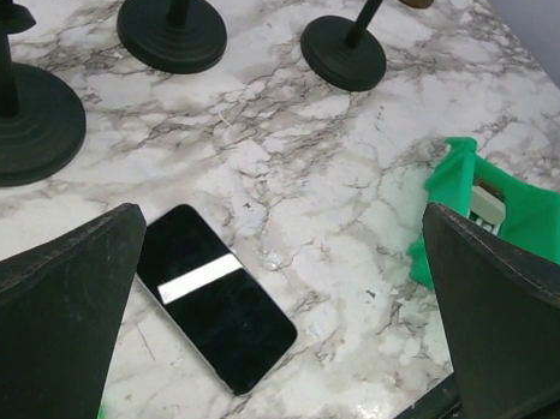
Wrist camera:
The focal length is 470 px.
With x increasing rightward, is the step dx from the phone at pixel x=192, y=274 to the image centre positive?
Yes
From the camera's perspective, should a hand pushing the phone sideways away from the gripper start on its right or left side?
Right
